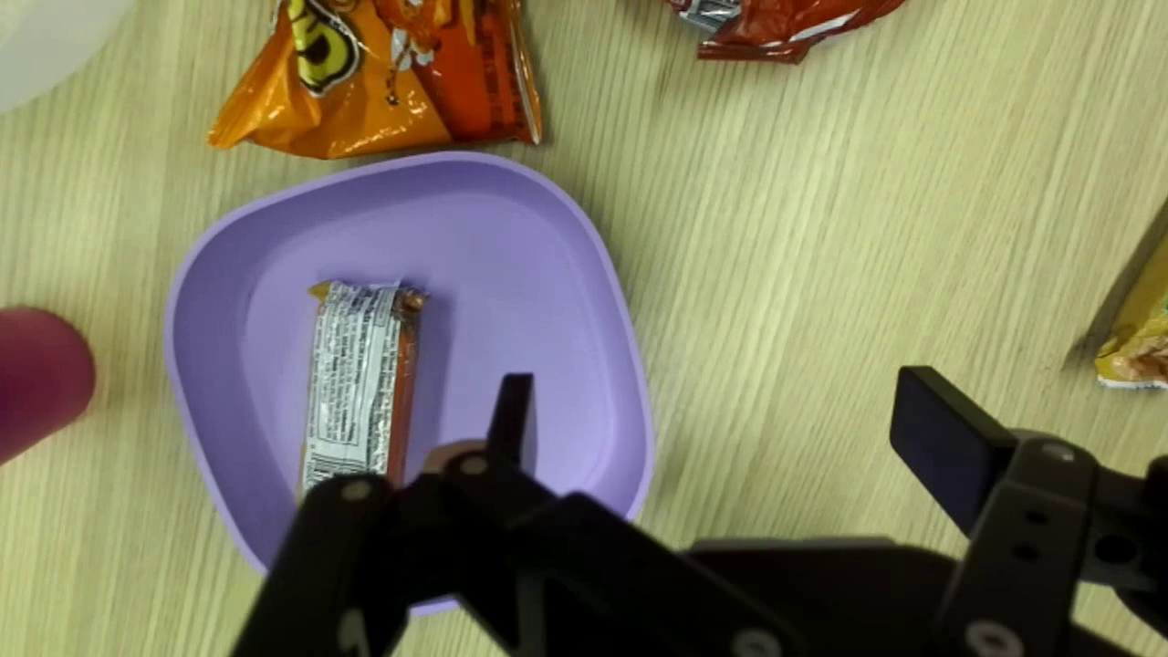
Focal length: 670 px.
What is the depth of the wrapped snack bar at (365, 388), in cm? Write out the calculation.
Actual size ≈ 4.1 cm
Opposite edges: (308, 386), (413, 391)
Apparent size = √((413 − 308)² + (391 − 386)²) = 105 px
Depth = focal length × actual size ÷ apparent size = 670 × 4.1 ÷ 105 = 26.2 cm
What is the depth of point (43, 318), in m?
0.28
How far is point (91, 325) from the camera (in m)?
0.29
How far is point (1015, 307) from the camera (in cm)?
29.4
